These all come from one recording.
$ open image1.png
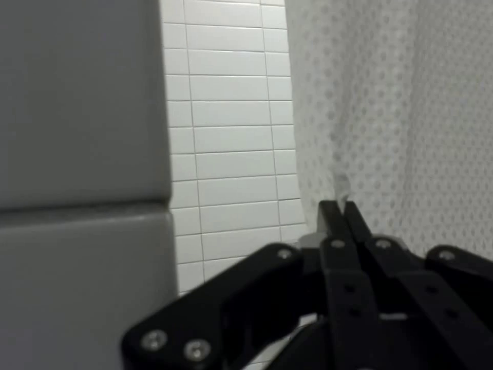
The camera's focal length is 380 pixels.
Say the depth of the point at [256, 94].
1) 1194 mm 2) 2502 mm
1) 1194 mm
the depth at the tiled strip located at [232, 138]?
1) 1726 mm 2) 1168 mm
2) 1168 mm
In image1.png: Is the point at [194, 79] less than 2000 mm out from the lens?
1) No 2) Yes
2) Yes
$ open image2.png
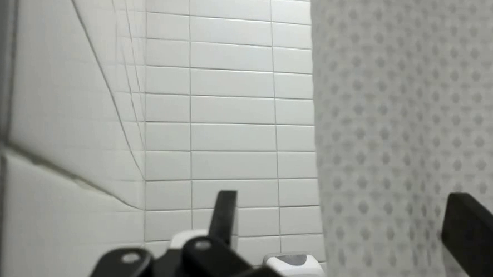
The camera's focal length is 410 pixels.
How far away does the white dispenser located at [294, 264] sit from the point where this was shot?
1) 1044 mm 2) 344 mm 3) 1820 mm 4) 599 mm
1) 1044 mm
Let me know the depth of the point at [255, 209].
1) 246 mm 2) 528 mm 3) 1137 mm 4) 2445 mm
3) 1137 mm
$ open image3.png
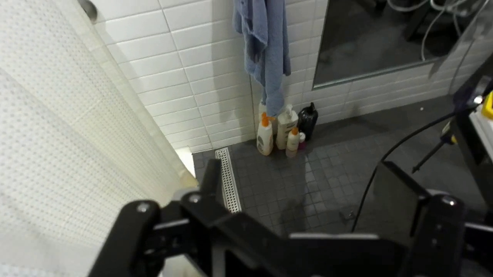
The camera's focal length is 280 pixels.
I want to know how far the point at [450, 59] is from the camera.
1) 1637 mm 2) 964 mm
1) 1637 mm
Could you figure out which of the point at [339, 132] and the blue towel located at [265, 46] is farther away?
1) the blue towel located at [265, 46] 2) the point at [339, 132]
2) the point at [339, 132]
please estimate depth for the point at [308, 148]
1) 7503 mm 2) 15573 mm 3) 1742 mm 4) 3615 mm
3) 1742 mm
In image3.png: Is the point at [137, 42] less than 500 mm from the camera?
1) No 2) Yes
1) No
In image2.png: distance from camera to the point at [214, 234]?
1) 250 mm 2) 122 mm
2) 122 mm
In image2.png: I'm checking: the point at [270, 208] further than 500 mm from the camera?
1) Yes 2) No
1) Yes
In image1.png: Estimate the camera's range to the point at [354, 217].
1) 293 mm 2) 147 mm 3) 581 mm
2) 147 mm
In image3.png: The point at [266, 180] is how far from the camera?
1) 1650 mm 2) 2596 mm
1) 1650 mm
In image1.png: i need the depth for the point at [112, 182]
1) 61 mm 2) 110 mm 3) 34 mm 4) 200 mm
2) 110 mm
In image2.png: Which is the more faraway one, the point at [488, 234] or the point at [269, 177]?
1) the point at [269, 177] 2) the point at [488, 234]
1) the point at [269, 177]
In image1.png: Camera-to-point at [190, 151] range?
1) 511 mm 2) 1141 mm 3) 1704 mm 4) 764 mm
2) 1141 mm
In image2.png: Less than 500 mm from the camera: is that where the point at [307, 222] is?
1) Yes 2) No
2) No
